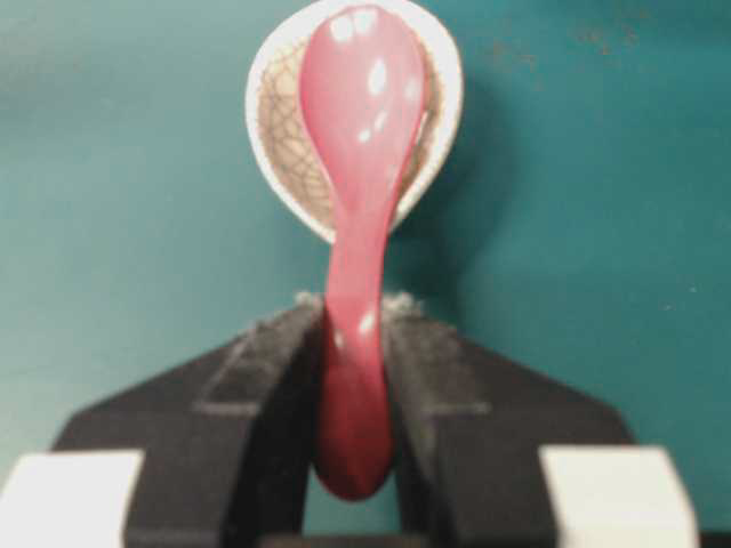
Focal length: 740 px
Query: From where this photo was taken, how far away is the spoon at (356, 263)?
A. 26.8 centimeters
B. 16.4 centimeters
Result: B
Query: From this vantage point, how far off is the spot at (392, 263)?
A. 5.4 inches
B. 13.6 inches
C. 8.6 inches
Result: C
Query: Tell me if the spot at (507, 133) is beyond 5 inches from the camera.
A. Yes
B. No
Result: A
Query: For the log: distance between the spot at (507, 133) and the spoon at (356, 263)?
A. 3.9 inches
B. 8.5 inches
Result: A
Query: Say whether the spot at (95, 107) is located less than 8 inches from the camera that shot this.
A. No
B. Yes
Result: A
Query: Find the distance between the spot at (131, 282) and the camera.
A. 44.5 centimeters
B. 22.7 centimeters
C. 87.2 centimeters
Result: B
